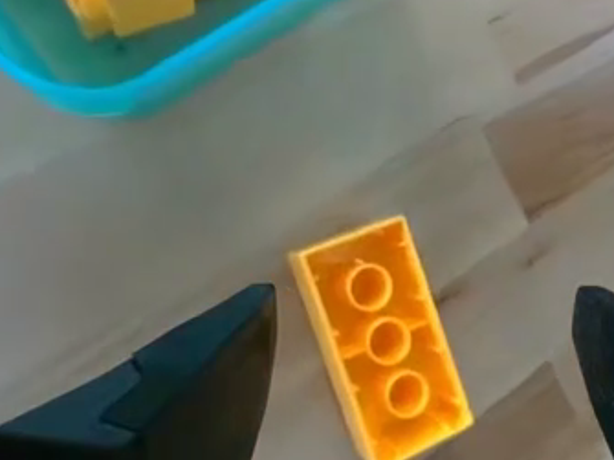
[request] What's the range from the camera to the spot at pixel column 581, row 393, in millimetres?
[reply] Estimated at 201 mm.
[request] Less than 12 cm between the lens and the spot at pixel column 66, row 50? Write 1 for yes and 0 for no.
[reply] 0
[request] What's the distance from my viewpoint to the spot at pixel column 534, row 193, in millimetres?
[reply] That's 199 mm.
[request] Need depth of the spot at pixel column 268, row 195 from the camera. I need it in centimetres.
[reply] The depth is 18.0 cm.
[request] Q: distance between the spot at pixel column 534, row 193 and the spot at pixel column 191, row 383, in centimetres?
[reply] 16.1 cm or so.
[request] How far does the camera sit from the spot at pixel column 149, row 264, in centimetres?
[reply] The depth is 17.3 cm.
